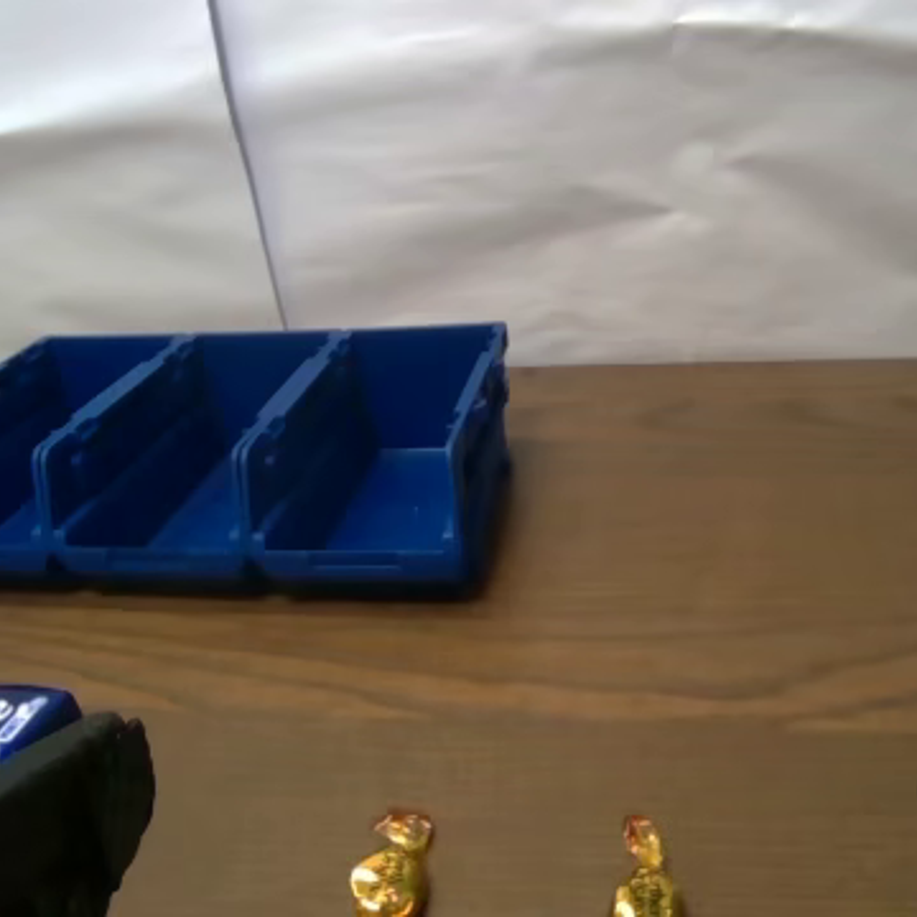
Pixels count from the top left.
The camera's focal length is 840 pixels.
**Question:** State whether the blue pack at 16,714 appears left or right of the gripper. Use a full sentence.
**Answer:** From the hand's current position, the blue pack at 16,714 is to the left.

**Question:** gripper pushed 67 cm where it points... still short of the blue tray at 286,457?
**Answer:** no

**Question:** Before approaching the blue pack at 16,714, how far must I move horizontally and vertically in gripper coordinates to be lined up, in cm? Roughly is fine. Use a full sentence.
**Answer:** The alignment correction needed for the blue pack at 16,714 in the gripper's own frame is 20 cm left and 16 cm down.

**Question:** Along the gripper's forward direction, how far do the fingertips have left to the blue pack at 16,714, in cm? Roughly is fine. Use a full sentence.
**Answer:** Only counting the approach direction, the blue pack at 16,714 is forward of the fingertip plane by 16 cm.

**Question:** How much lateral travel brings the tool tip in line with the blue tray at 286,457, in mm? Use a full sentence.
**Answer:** The lateral move that lines the hand up with the blue tray at 286,457 is 130 mm left.

